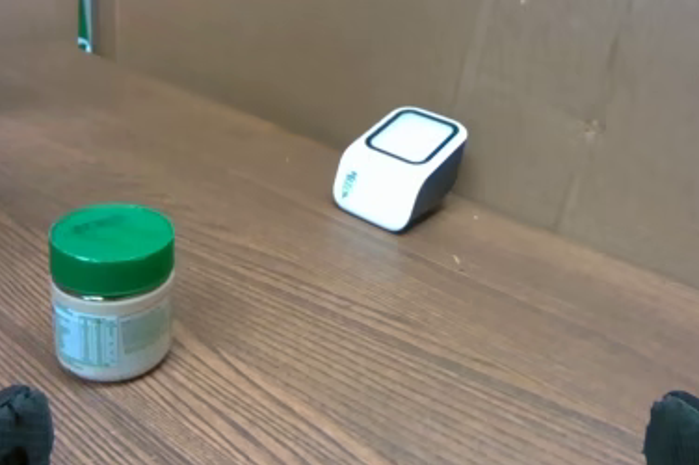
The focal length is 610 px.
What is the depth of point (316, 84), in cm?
77.5
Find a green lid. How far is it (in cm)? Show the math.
Position in the image: (114, 237)
Edges: (51, 251), (173, 251)
Apparent span = 173 − 51 = 122 px
Actual span ≈ 6.2 cm
Depth = focal length × actual span ÷ apparent span = 610 × 6.2 ÷ 122 = 31.0 cm
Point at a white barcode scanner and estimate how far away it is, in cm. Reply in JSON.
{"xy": [398, 164], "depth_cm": 56.8}
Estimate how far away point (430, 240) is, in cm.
57.5
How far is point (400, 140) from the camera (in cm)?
59.8
